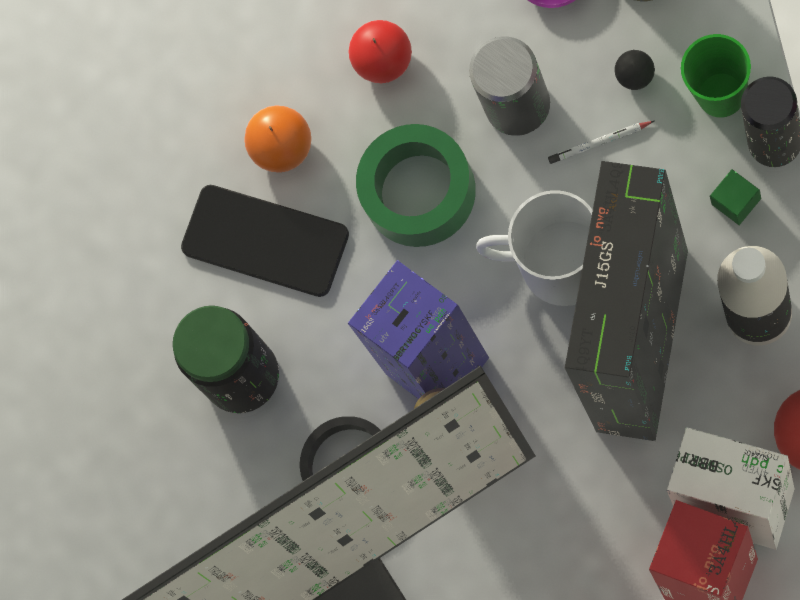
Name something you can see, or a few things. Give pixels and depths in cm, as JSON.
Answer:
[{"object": "block", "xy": [735, 197], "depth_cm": 307.1}]

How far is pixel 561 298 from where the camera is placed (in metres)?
3.078

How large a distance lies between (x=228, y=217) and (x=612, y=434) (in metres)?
0.447

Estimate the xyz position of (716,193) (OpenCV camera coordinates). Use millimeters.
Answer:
(307, -103, 3075)

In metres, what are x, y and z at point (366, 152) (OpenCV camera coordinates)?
(-0.033, -0.146, 3.127)

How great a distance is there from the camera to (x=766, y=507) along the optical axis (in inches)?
112.56

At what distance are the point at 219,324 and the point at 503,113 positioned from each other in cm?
35.0

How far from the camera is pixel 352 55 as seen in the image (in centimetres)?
315.6

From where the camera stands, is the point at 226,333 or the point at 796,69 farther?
the point at 796,69

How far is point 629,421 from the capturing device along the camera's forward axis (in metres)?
2.985

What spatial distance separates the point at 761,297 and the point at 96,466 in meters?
0.693

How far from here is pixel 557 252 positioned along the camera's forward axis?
3118 mm

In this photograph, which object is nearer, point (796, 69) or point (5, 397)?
point (5, 397)

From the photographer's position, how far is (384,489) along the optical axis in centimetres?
273.4

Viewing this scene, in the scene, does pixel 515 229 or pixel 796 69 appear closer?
pixel 515 229

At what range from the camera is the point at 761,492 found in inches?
112.71

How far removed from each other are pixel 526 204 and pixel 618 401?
0.238 m

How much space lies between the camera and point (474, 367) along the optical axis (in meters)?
3.082
